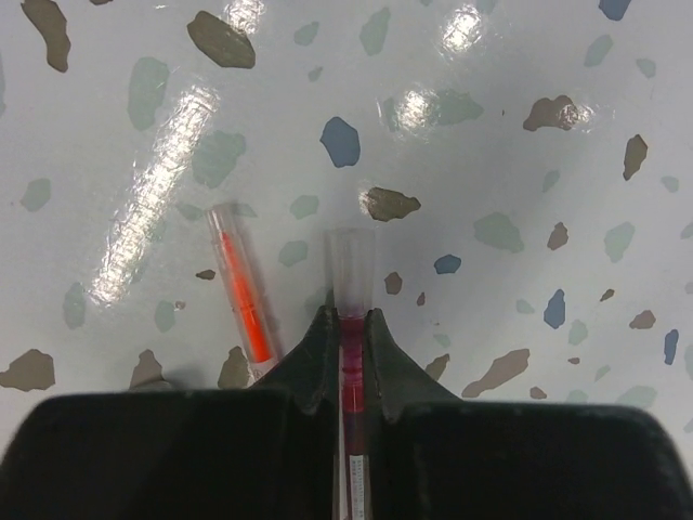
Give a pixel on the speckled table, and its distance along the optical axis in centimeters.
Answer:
(509, 130), 14.3 centimeters

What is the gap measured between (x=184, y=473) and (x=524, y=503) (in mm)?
24

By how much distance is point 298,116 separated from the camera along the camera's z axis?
0.439ft

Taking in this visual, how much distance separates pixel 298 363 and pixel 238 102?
8.4 cm

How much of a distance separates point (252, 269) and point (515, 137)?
0.100m

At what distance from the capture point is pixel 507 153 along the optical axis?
0.145 metres

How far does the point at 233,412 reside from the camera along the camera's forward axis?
3.3cm

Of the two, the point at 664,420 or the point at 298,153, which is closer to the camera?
the point at 298,153

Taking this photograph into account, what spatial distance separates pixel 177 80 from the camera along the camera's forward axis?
0.127 m

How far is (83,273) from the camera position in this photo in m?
0.139

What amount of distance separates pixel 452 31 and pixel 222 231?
97mm

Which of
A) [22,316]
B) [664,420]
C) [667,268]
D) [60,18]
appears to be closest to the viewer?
[60,18]

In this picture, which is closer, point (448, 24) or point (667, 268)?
point (448, 24)

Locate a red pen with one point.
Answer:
[352,265]

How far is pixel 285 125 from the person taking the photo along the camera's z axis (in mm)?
134

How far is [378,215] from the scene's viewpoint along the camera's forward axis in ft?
0.478

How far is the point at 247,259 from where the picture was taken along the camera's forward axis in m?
0.144

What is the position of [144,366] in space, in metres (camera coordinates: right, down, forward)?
(-0.075, 0.036, 0.150)

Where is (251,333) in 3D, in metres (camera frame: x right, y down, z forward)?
(-0.036, 0.023, 0.149)
